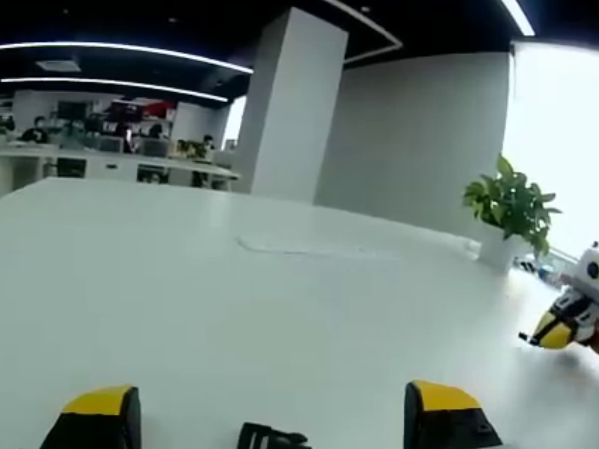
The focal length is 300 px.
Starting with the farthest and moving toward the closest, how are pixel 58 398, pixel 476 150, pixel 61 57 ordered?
1. pixel 61 57
2. pixel 476 150
3. pixel 58 398

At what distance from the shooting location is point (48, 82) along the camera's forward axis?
3792 mm

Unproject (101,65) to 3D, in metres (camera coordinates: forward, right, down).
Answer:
(4.072, -3.526, -3.096)

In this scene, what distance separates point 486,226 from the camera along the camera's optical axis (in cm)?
87.2

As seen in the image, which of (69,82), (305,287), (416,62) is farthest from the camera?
(69,82)

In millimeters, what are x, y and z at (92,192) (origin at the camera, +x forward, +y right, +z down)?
(547, -454, -82)

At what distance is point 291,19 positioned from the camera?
95.88 inches

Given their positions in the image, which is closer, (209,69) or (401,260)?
(401,260)

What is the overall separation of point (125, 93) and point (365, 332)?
20.471 ft

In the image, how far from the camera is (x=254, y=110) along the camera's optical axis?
2.750 metres

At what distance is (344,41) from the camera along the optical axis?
9.136 ft

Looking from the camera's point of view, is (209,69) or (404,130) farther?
(209,69)

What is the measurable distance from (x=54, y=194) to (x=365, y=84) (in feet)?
12.645

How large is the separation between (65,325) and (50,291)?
53mm

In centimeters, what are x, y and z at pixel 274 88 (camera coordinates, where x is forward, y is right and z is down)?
(253.6, -19.6, -125.3)

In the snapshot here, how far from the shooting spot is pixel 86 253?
0.824 feet

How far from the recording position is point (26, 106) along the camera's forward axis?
3.674 metres

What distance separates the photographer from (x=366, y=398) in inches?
6.00

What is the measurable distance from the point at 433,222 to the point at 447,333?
8.649 ft

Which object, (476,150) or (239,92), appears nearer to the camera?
(476,150)

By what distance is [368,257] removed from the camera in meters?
0.501

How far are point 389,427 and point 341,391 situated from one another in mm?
37

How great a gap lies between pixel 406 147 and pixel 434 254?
2587 mm
